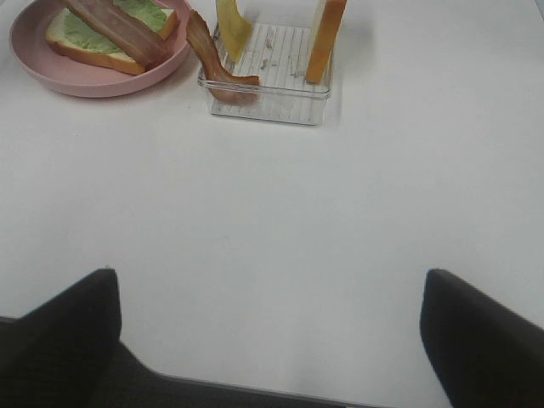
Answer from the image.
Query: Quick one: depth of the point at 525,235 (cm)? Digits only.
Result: 37.1
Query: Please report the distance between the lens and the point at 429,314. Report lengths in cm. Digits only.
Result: 11.7
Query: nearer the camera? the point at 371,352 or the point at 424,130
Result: point at 371,352
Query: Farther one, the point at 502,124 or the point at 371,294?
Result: point at 502,124
